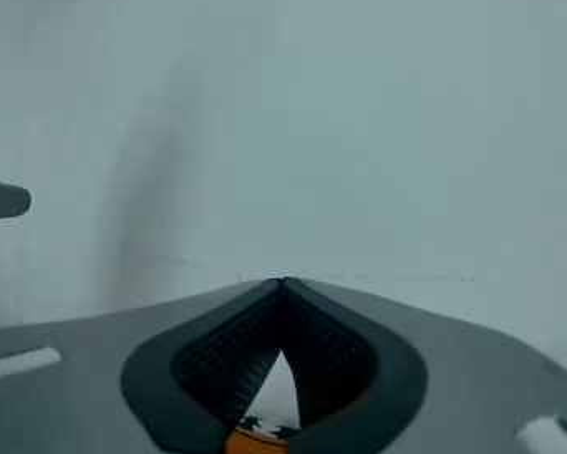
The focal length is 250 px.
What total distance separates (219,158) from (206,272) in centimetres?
19.5

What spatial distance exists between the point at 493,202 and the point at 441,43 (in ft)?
0.73

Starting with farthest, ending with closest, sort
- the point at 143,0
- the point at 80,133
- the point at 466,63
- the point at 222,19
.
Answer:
the point at 80,133, the point at 143,0, the point at 222,19, the point at 466,63

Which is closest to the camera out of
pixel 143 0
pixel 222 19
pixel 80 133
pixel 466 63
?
pixel 466 63

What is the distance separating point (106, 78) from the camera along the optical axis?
48.0 centimetres

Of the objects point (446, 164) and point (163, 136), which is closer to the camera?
point (446, 164)

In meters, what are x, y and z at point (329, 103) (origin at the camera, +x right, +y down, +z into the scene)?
(0.064, -0.168, 0.312)

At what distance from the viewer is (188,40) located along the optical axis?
1.242 ft

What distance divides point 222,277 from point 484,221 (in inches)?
15.28

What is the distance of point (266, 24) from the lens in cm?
32.1

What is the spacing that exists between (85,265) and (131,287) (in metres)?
0.21

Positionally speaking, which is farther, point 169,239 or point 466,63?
point 169,239

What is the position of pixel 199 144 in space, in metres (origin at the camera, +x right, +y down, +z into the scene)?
(-0.145, -0.135, 0.398)

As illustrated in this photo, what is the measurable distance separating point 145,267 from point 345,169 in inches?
16.99

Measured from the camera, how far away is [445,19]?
23.0 cm

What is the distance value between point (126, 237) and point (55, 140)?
495mm

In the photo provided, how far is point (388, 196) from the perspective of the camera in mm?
307

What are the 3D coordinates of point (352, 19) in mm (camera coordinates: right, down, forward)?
(104, -298, 275)

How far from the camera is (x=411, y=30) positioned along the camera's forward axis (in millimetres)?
251

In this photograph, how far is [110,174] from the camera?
19.69 inches

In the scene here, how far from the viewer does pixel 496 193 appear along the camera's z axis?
0.26 meters

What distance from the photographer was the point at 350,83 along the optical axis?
29.6cm
